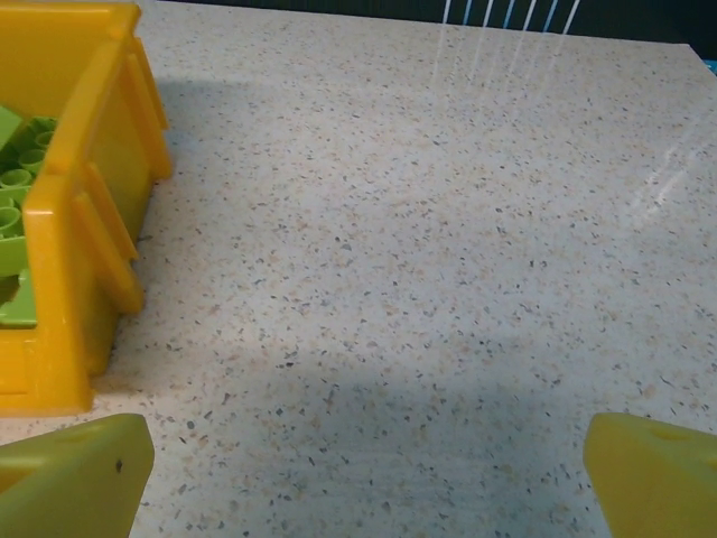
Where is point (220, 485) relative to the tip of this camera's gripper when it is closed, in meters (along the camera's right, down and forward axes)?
(-0.050, 0.040, 0.059)

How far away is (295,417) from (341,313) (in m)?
0.051

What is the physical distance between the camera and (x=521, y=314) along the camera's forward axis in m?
0.204

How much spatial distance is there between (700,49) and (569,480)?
444 mm

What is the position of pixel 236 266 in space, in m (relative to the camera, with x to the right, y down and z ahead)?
(-0.060, -0.004, 0.212)

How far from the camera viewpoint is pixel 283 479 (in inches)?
6.09

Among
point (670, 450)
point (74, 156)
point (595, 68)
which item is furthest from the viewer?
point (595, 68)

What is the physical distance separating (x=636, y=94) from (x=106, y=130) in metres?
0.368

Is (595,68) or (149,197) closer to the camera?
(149,197)

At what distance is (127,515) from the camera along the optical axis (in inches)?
3.37

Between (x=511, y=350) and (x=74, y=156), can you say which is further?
(x=511, y=350)

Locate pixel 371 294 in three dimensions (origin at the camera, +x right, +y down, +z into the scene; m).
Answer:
(0.005, 0.010, 0.207)

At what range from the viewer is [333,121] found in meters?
0.292

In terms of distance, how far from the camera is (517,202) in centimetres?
25.2

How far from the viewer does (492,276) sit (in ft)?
0.712

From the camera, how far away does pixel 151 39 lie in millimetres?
347

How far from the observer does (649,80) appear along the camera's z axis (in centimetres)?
35.6

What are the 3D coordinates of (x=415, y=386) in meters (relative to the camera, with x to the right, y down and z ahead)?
(0.022, 0.046, 0.179)

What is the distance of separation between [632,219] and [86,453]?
0.276 meters

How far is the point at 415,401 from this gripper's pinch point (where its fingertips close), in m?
0.086

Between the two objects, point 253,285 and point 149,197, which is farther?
point 149,197

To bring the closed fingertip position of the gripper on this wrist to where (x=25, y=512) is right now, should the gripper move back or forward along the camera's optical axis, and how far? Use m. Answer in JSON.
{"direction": "back", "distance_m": 0.032}

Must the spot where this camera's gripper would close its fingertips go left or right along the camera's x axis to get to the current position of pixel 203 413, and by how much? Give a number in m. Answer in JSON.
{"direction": "left", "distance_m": 0.062}

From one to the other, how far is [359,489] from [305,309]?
0.079 metres

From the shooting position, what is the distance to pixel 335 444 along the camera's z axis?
16.3cm

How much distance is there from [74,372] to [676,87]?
1.456 ft

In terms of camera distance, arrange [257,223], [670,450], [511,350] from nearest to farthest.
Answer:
[670,450] → [511,350] → [257,223]
